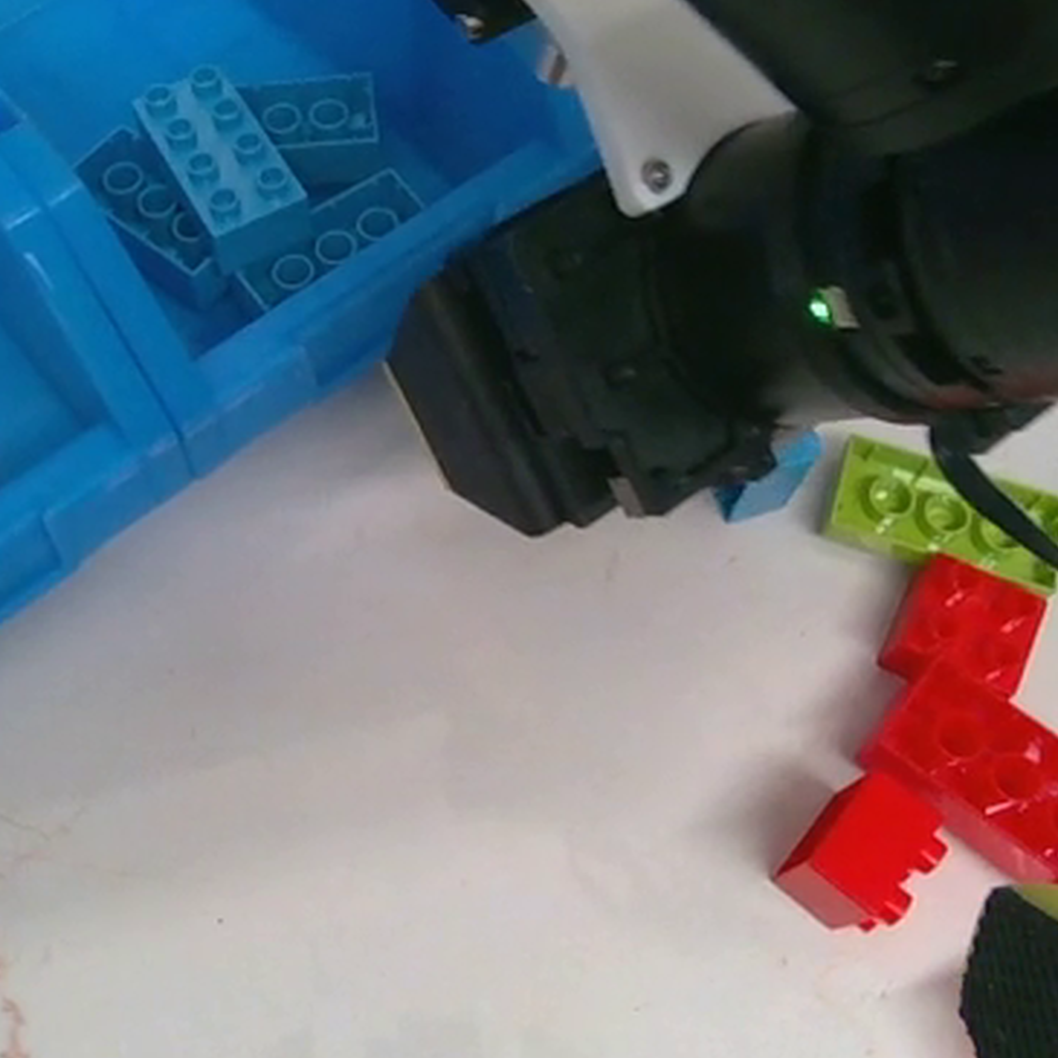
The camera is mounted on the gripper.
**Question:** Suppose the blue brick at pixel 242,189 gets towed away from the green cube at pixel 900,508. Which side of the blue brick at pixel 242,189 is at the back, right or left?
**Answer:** right

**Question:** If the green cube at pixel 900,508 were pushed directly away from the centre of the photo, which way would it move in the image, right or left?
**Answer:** right

